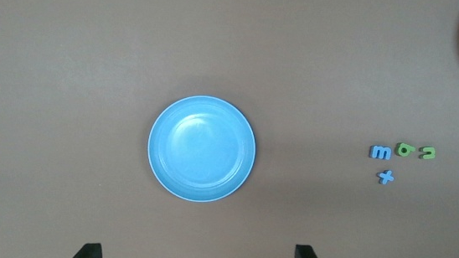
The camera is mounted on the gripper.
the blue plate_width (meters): 0.199
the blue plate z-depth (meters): 0.625
